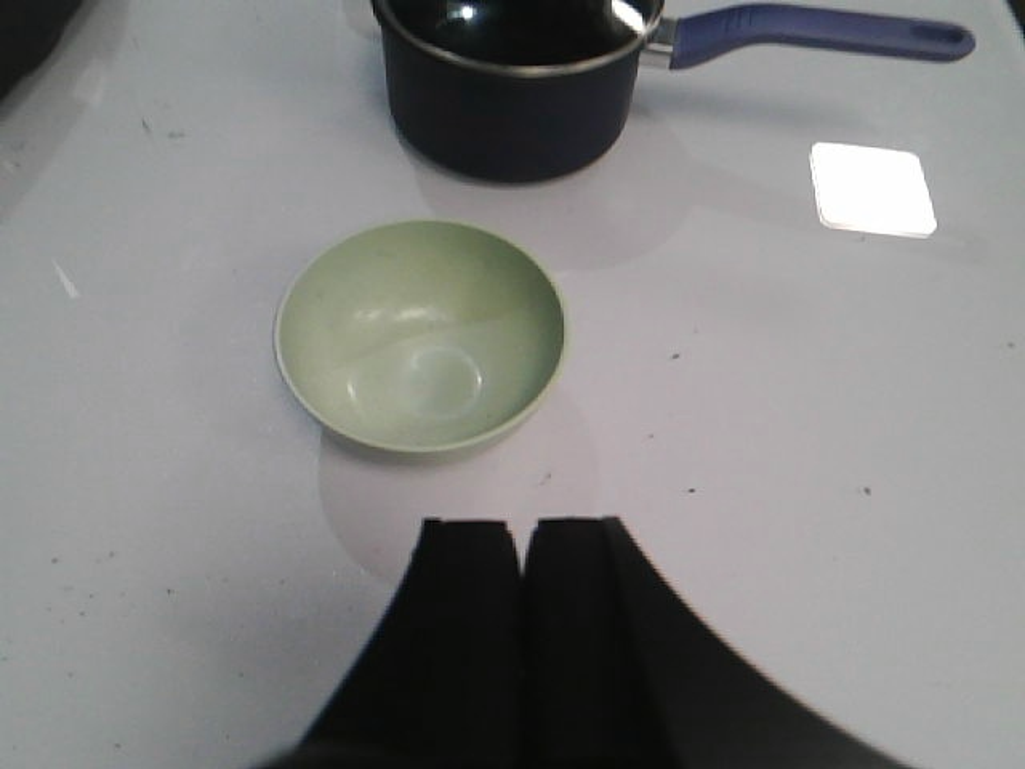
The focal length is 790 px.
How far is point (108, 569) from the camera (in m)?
0.349
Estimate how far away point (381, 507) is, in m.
0.374
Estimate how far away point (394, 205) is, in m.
0.484
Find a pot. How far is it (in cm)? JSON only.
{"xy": [506, 88], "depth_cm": 43.3}
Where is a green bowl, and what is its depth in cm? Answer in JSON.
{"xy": [422, 332], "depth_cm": 43.4}
